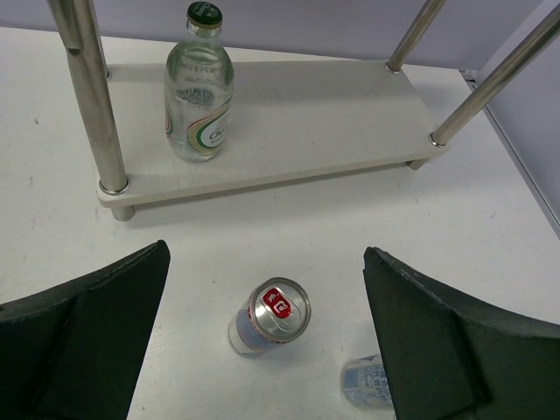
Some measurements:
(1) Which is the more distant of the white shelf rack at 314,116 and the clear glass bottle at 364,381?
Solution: white shelf rack
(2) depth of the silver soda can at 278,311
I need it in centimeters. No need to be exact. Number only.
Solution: 27
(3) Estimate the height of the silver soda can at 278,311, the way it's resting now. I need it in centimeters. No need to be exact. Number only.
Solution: 13
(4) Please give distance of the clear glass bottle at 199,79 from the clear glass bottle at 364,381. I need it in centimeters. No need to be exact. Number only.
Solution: 33
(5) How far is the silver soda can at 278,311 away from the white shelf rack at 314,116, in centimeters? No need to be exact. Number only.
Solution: 30
